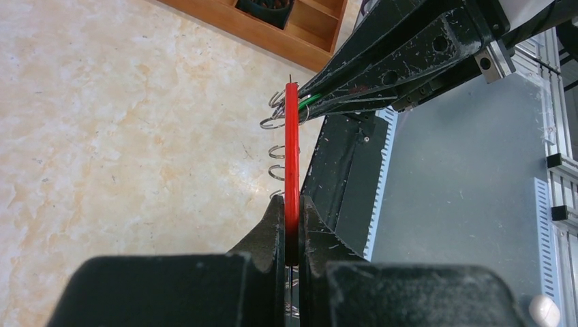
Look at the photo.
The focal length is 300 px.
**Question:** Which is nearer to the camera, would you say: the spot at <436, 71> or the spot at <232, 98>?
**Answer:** The spot at <436, 71>

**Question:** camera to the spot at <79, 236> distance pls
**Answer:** Approx. 32.7 cm

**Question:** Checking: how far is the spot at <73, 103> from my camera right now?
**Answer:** Approx. 37.2 cm

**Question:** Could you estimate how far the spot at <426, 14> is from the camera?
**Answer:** Approx. 14.9 cm

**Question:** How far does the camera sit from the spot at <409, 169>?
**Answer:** Approx. 51.0 cm

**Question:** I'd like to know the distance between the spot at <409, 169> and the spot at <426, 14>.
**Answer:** Approx. 39.6 cm

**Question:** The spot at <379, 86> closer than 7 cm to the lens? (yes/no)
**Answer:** No

